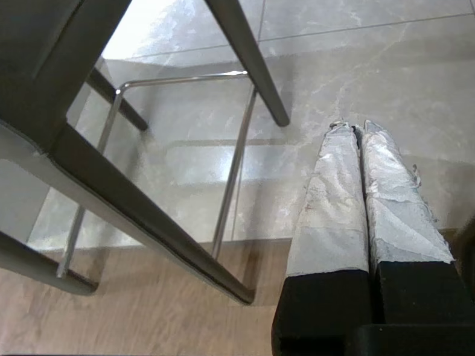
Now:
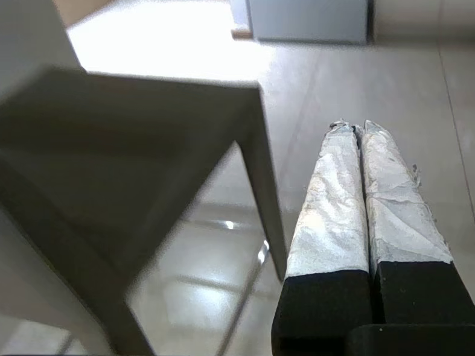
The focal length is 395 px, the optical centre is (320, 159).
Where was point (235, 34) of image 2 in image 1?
out of view
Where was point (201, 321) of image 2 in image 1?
[207, 177]
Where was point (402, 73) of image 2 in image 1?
out of view
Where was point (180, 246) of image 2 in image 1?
[171, 114]
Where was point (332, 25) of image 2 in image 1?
out of view
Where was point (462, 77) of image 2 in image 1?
out of view
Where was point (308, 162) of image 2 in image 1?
[286, 2]
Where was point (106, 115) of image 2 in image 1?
out of view
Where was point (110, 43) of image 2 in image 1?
out of view
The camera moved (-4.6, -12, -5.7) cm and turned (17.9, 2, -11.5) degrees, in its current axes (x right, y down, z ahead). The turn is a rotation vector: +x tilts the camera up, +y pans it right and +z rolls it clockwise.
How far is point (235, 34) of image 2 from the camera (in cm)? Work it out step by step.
In image 1: out of view, so can't triangulate
Depth by eye ~ 220.3 cm
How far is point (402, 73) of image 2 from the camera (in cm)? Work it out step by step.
In image 1: out of view, so can't triangulate
Depth by eye ~ 186.8 cm
